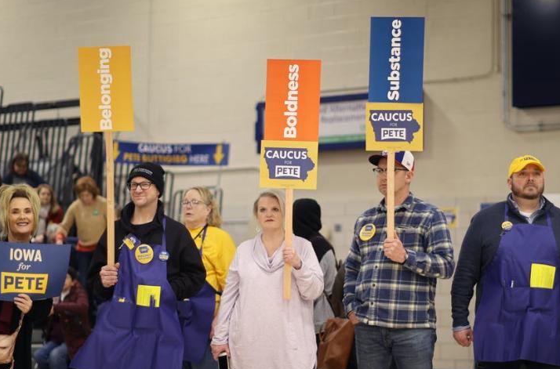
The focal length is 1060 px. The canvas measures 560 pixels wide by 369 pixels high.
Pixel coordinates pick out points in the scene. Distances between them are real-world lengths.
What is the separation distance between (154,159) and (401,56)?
8.56m

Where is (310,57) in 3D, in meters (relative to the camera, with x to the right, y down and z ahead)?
(0.40, -1.70, 14.22)

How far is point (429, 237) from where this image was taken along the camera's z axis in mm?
4999

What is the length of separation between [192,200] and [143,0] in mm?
10074

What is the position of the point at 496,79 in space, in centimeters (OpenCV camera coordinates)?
(266, -129, 1302)

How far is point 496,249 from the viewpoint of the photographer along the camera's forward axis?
5.01m

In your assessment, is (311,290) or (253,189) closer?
(311,290)

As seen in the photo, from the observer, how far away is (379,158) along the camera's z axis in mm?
5194

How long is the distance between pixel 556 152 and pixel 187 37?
5679mm

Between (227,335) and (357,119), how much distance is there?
914 cm

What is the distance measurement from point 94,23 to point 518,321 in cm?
1229

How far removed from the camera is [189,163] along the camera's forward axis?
13.6m

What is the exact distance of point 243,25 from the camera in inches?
587

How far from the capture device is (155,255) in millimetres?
4957

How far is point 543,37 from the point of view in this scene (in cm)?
1249

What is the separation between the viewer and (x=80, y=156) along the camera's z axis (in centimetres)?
1490

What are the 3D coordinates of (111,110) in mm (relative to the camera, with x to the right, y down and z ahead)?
(-844, -373, 5325)

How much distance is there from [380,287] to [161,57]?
1106 cm

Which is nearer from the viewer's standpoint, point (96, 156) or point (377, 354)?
point (377, 354)

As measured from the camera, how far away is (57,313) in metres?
9.38
